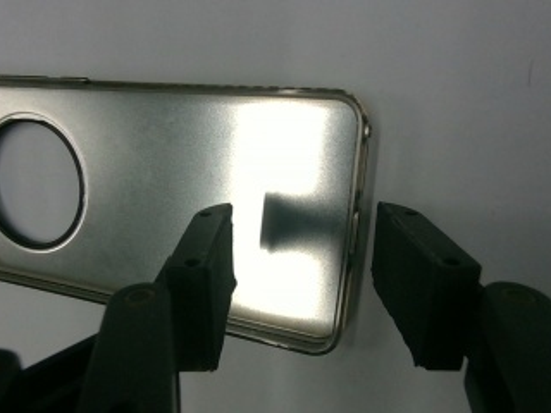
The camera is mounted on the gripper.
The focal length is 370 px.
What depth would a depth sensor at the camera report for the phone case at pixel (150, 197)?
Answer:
5.5 in
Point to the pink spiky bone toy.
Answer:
not visible
